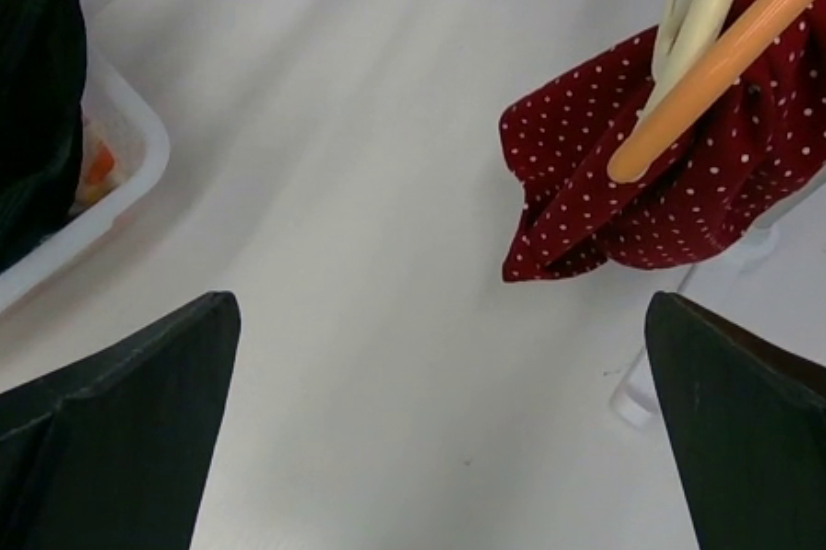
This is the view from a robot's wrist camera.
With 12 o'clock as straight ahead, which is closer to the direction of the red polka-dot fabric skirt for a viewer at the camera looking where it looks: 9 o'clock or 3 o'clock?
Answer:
3 o'clock
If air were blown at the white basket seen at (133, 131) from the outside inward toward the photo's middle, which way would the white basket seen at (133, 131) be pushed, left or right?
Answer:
right
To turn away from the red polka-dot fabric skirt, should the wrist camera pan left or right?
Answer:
left
